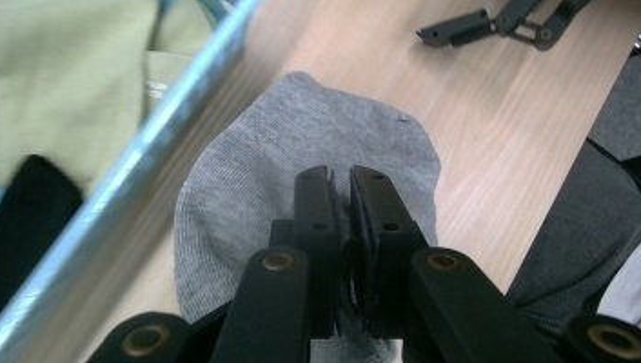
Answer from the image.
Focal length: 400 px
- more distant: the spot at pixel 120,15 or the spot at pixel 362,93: the spot at pixel 362,93
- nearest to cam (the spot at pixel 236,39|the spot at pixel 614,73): the spot at pixel 236,39
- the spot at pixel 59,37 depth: 18.3 cm
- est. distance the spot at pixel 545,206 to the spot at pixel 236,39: 22.7 cm
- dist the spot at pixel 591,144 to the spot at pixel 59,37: 44.7 cm
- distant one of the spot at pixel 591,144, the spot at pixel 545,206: the spot at pixel 591,144
